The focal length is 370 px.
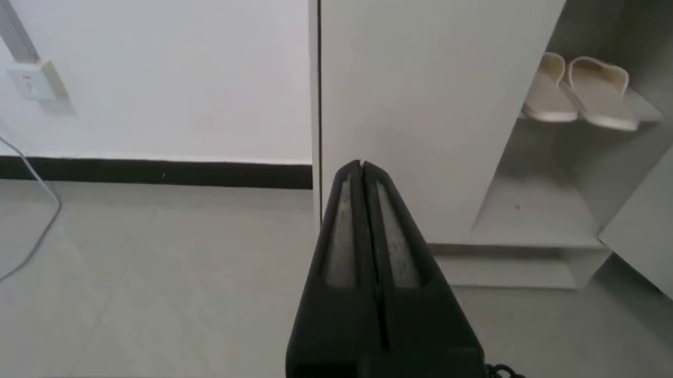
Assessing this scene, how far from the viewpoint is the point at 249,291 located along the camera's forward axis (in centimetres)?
77.2

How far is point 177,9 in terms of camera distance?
2.280 ft

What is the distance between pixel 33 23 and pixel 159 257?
0.532 meters

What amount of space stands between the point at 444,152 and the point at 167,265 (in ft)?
2.077

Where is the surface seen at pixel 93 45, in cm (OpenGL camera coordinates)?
(-49.9, 29.3, -74.3)

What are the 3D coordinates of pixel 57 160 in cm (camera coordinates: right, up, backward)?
(-72.4, 7.3, -93.5)

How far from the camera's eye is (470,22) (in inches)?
16.45

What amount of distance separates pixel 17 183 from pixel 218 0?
2.571 feet

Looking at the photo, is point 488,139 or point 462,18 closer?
point 462,18

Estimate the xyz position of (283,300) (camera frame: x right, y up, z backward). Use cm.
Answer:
(-11.2, -23.0, -76.1)

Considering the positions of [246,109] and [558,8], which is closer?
[558,8]

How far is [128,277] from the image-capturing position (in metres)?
0.784

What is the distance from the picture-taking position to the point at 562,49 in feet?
2.359

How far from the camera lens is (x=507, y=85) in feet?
1.546

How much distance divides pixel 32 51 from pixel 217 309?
65.5 cm

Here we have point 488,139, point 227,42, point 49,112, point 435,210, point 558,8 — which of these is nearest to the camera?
point 558,8

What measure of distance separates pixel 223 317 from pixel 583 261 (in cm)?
73.8

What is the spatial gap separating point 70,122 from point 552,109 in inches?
39.70

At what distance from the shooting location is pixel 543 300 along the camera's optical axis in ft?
2.570

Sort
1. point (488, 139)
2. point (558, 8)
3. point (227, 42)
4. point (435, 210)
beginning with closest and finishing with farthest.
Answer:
point (558, 8)
point (488, 139)
point (435, 210)
point (227, 42)

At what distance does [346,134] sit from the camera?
52.1 centimetres

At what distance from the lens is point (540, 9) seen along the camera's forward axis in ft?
1.341

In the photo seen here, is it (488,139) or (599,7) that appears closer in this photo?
(488,139)
